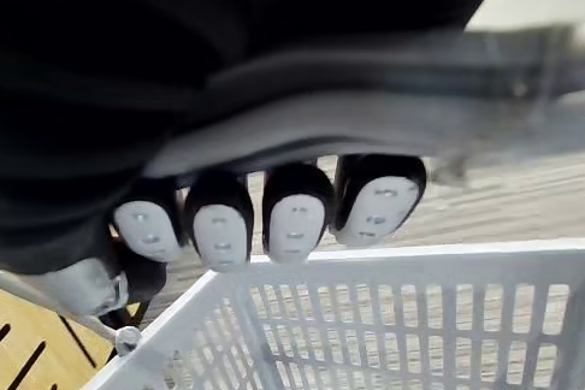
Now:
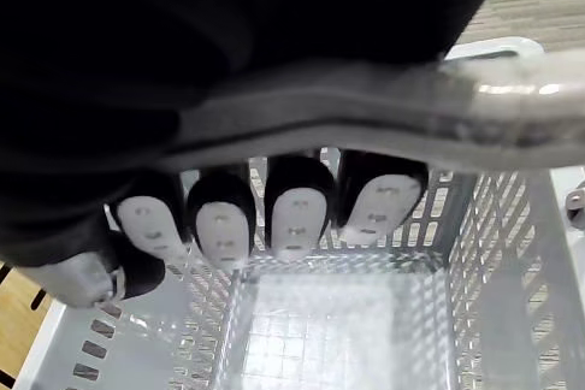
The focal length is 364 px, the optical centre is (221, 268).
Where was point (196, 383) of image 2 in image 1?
out of view
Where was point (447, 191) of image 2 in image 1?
[393, 332]
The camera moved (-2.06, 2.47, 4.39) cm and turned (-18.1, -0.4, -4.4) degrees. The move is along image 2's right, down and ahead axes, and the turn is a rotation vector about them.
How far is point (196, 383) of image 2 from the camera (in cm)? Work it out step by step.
Same point in image 1: out of view, so can't triangulate
Depth by eye ≈ 33.0 cm
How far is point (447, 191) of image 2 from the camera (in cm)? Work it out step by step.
Same point in image 1: (393, 332)
Lens distortion: small
With the camera's turn undone = (393, 332) rotated by (18.1, 0.4, 4.4) degrees = (393, 229)
Shift in x = 393 - 447 = -54 px
Pixels from centre = 393 - 221 = 172 px
Depth = (focal length × move right - pixels from centre × move ahead) / shift = (364 × (-2.06) - 172 × 4.39) / (-54) = (-749.84 - 755.08) / (-54) = -1504.92 / (-54) = 27.9 cm
